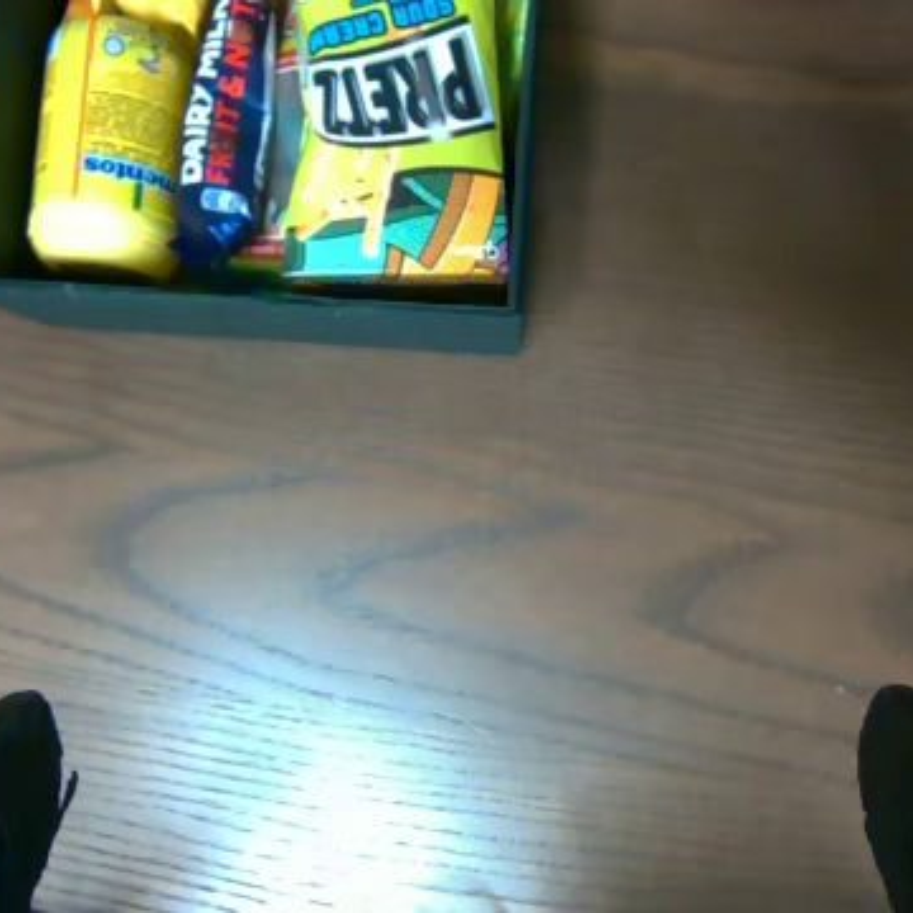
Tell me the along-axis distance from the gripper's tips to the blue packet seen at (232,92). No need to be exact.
10 in
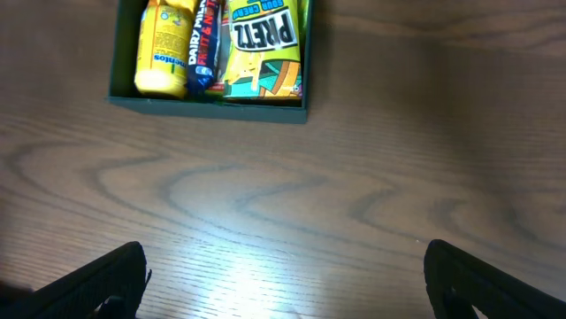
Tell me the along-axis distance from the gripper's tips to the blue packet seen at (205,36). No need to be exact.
10 in
